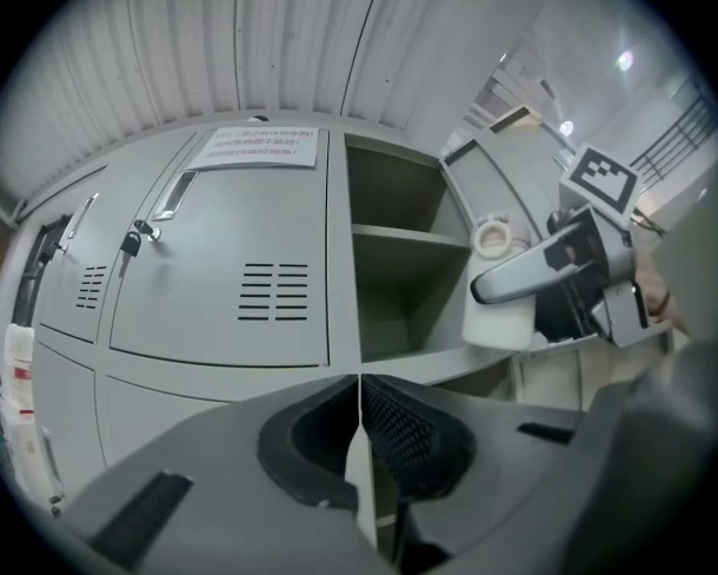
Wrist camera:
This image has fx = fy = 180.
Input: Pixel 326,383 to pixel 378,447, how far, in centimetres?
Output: around 5.0cm
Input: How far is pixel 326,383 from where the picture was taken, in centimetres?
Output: around 9.3cm
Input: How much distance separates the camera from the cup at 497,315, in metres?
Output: around 0.122m
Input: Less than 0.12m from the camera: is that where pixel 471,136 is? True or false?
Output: false
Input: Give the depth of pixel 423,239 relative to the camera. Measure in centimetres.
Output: around 31.4cm
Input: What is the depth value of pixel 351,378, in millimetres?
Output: around 100mm
